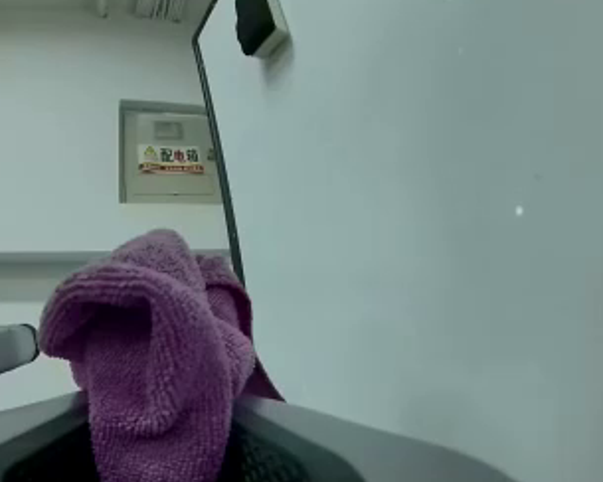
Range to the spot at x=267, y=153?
36.2 cm

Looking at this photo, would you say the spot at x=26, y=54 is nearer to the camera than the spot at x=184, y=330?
no

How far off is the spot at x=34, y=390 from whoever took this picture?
67.0 cm

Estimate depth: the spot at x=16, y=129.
78.3 cm

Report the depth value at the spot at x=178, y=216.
107.1 cm

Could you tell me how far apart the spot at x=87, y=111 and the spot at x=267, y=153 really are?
115.7 cm

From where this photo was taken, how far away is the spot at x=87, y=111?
99.6 cm

